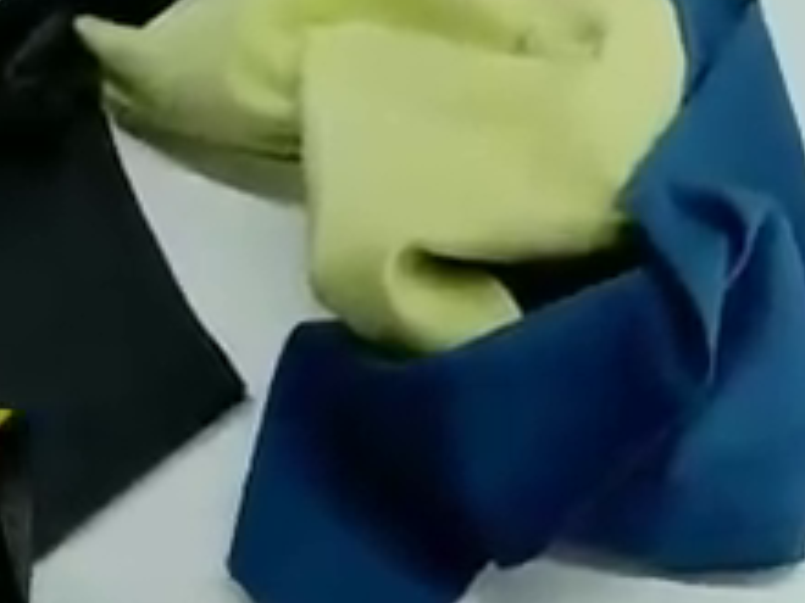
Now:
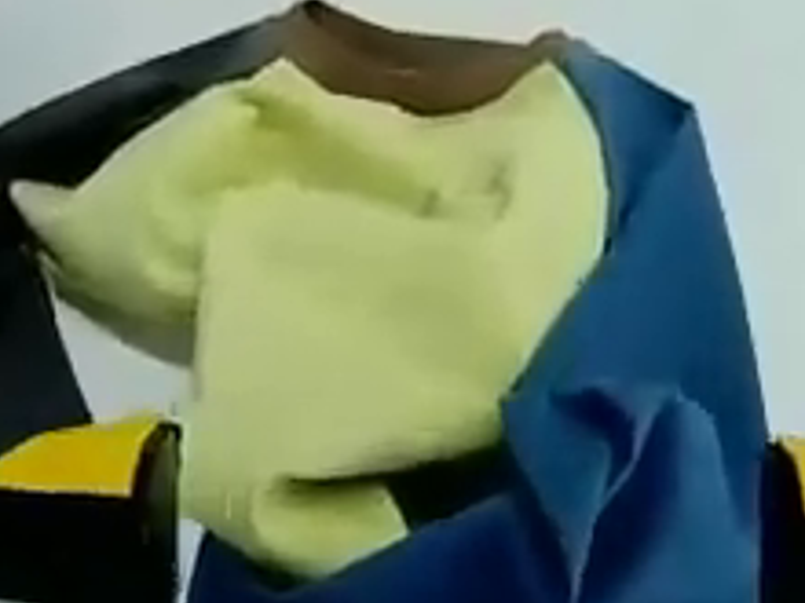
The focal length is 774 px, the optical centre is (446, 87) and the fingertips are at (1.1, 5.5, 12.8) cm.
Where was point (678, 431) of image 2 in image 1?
[774, 252]
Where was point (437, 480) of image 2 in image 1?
[547, 274]
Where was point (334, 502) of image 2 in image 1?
[454, 282]
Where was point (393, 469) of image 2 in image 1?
[507, 260]
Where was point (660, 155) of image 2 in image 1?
[730, 32]
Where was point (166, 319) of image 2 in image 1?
[251, 144]
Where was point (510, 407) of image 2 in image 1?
[629, 200]
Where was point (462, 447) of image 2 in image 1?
[570, 247]
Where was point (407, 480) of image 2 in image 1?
[520, 272]
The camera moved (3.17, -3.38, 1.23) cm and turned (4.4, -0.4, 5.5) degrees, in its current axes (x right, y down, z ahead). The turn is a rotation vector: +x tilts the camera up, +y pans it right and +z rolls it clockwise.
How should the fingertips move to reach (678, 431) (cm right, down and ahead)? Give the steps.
Same point in image 1: (774, 252)
Lens distortion: too large to triangulate
Estimated depth ≈ 15.3 cm
Right of the camera ≈ 5.1 cm
Down from the camera ≈ 7.6 cm
Offset = (right, down, depth) − fingertips = (5.1, 7.6, 15.3) − (1.1, 5.5, 12.8) = (4.0, 2.1, 2.5) cm
Is that point where the fingertips would close? no
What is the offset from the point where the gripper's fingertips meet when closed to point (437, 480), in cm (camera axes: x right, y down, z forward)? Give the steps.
Same point in image 1: (547, 274)
Lens distortion: too large to triangulate
Estimated depth ≈ 15.8 cm
Right of the camera ≈ -0.2 cm
Down from the camera ≈ 8.8 cm
Offset = (right, down, depth) − fingertips = (-0.2, 8.8, 15.8) − (1.1, 5.5, 12.8) = (-1.3, 3.3, 3.0) cm
Is that point where the fingertips would close? no
